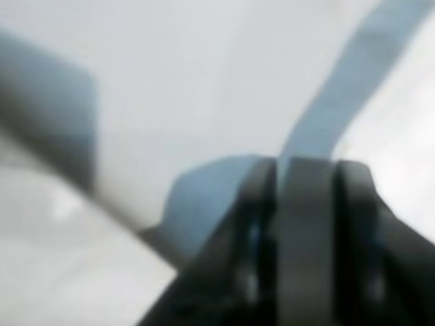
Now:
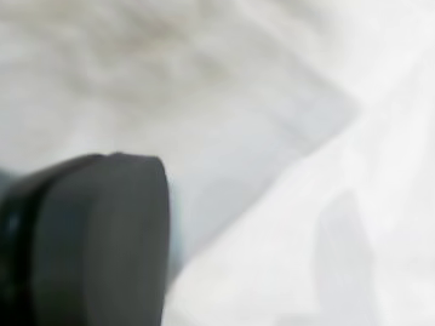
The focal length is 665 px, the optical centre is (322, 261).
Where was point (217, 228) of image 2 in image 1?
hidden
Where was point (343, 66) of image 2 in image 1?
hidden
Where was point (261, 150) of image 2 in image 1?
hidden
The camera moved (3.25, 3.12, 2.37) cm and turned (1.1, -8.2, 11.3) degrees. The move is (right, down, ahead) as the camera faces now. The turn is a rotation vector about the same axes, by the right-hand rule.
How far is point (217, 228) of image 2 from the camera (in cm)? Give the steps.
Same point in image 1: hidden, so can't triangulate
Depth ≈ 17.5 cm
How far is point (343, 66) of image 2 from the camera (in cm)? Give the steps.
Same point in image 1: hidden, so can't triangulate
Depth ≈ 17.2 cm
